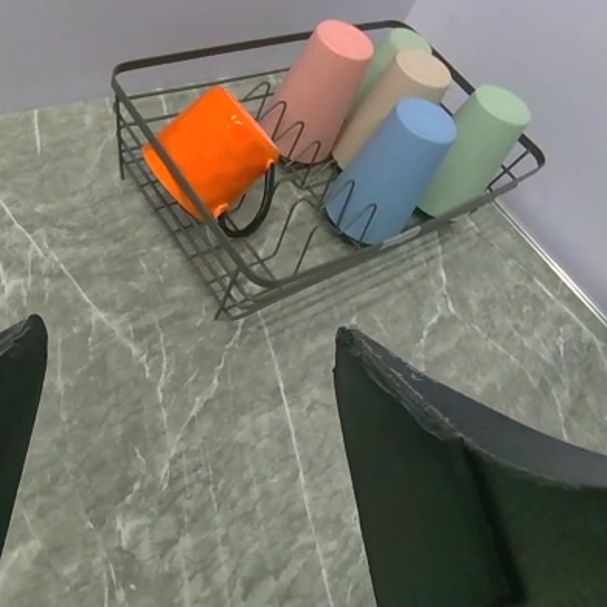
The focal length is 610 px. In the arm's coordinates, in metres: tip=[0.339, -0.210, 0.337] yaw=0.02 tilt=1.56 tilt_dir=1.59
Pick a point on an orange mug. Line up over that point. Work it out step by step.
Orange mug: at (213, 142)
Going straight down, the gripper lands at: (71, 594)
Offset right in the picture ≈ 0.051 m
Offset up in the picture ≈ 0.299 m
Picture right, in the arm's axes = (cos(yaw), sin(yaw)) = (cos(0.02), sin(0.02)) = (1.000, 0.020)
Picture up, in the arm's axes = (-sin(yaw), cos(yaw)) = (-0.020, 1.000)
Move = offset right × picture right + offset up × picture up = 0.051 × (1.000, 0.020) + 0.299 × (-0.020, 1.000) = (0.045, 0.300) m
New position = tip + move = (0.339, -0.210) + (0.045, 0.300) = (0.384, 0.090) m
Distance to move = √(0.045² + 0.300²) = 0.303 m
Lined up to begin with (within 0.02 m)? 0.303 ≥ 0.02, so no
